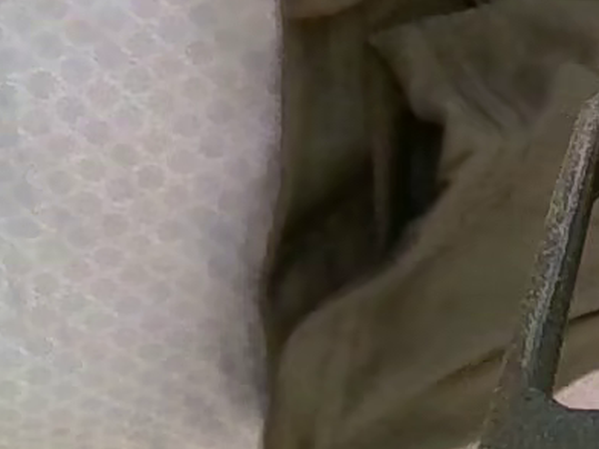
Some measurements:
The surface at [320, 196] sits 25.6 centimetres from the camera.
Seen from the camera, the surface at [266, 25] lies at a depth of 25.2 centimetres.
The z-distance from the camera to the surface at [129, 60] is 24.9 centimetres.
The distance between the lens and the surface at [165, 119] is 25.4 centimetres.
In this photo, of the surface at [60, 289] and the surface at [456, 156], the one closer to the camera is the surface at [456, 156].
Measured from the camera, the surface at [69, 222] is 26.1 centimetres away.
Going straight from the surface at [129, 60] to the surface at [165, 119] covers 1.6 centimetres.
